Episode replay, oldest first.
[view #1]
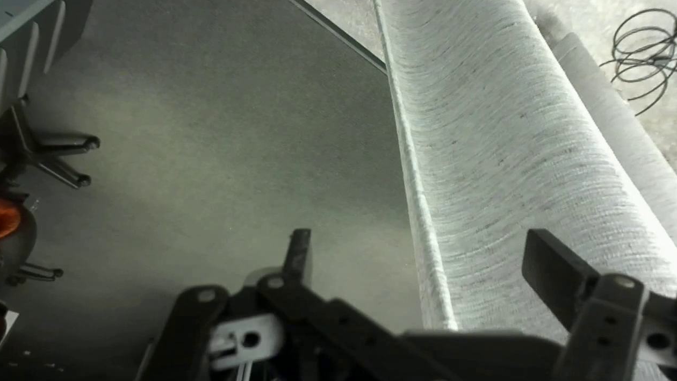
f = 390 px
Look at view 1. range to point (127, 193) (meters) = 2.34
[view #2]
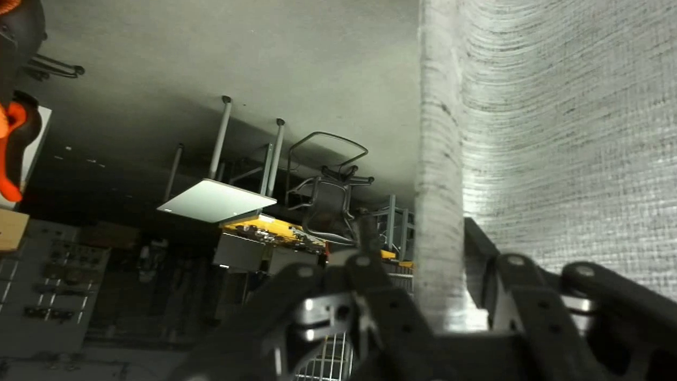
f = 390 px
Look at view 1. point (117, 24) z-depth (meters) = 1.65
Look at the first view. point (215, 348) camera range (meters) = 0.10
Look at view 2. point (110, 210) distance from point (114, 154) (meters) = 2.97
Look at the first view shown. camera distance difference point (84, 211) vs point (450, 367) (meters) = 2.38
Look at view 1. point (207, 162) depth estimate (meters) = 2.14
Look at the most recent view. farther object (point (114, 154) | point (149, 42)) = point (114, 154)
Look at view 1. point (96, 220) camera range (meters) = 2.52
